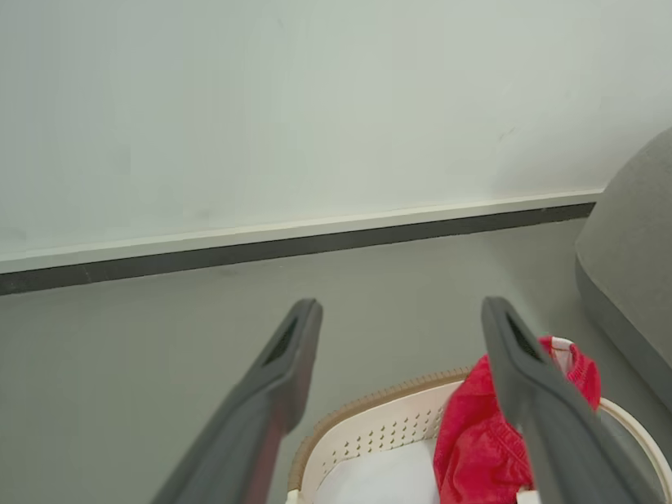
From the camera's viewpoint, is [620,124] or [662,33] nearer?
[662,33]

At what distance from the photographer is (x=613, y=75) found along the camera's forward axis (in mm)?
607

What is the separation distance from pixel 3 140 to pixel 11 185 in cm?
6.3

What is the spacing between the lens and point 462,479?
0.339 meters

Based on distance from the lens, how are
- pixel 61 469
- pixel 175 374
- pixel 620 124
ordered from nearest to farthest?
pixel 61 469, pixel 175 374, pixel 620 124

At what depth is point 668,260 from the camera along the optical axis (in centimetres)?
40.2

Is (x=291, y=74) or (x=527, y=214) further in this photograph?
(x=527, y=214)

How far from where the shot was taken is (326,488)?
35.9cm

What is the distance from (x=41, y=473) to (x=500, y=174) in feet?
2.515

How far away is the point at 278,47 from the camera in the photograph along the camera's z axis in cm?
50.5

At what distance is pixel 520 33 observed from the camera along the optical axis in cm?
54.0

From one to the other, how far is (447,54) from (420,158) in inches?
6.18

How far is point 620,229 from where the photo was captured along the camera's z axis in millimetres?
465

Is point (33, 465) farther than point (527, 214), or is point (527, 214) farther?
point (527, 214)

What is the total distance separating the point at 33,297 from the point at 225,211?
1.026 ft

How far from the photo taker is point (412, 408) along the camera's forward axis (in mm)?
376

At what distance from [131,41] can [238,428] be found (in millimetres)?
523

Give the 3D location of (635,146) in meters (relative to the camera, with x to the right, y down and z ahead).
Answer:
(0.589, -0.212, 0.717)

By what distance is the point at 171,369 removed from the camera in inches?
21.58

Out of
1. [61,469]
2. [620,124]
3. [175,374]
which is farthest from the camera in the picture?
[620,124]

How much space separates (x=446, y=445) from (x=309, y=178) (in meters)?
0.423

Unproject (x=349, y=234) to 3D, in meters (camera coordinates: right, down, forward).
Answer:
(0.026, -0.031, 0.708)

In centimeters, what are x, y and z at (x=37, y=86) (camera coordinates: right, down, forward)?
(-32.8, -18.3, 48.6)
